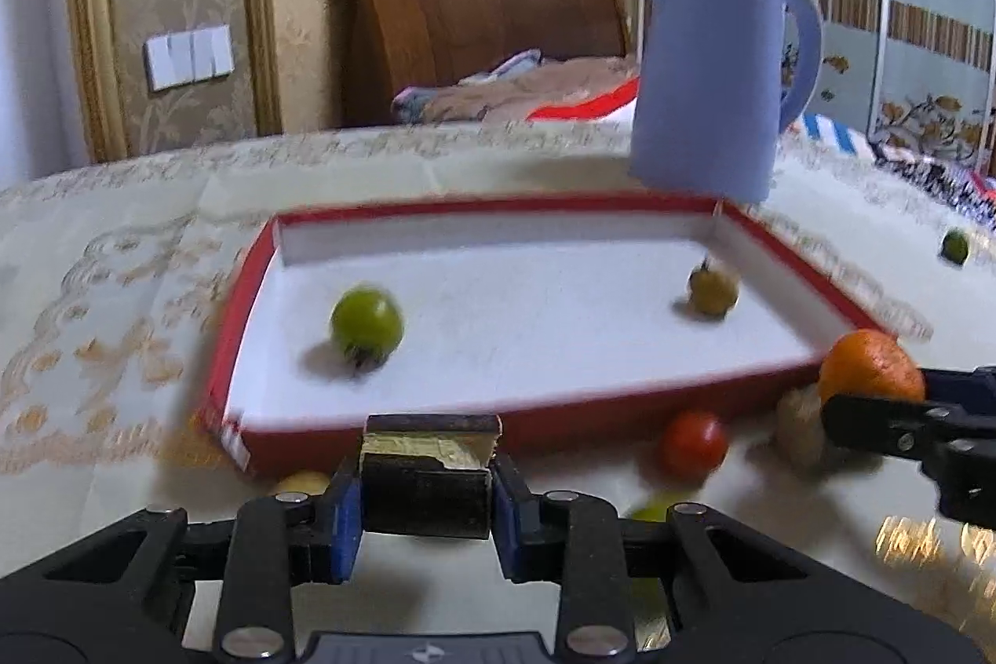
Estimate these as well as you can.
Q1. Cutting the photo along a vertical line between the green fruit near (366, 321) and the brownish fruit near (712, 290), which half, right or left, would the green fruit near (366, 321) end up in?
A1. left

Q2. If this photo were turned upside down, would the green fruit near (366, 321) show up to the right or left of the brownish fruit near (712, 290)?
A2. right

